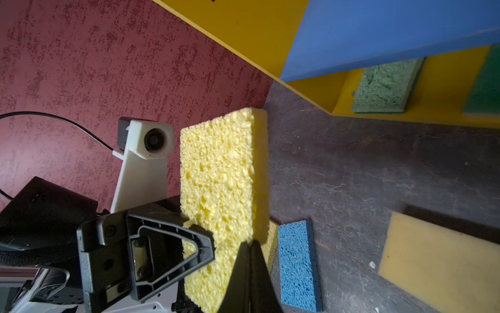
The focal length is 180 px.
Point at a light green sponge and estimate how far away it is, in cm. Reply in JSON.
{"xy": [386, 84], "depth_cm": 24.4}
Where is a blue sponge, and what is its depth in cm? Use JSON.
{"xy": [301, 294], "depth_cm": 28.2}
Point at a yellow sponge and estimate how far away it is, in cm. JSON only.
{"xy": [224, 151], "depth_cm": 10.8}
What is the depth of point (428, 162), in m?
0.207
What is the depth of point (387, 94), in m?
0.237
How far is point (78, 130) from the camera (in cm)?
49.6
